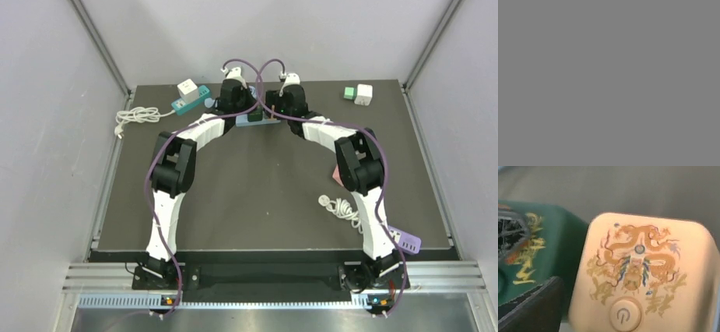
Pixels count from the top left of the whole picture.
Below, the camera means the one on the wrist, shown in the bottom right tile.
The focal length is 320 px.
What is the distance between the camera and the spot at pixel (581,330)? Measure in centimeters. approx. 13.9 cm
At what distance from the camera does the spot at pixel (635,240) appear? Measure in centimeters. approx. 13.7 cm
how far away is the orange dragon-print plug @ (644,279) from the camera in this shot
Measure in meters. approx. 0.131 m
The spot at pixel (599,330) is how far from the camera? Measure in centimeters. approx. 13.5 cm
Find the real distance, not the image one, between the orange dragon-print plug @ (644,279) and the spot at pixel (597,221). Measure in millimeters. approx. 36 mm
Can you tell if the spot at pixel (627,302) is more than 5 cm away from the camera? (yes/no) yes
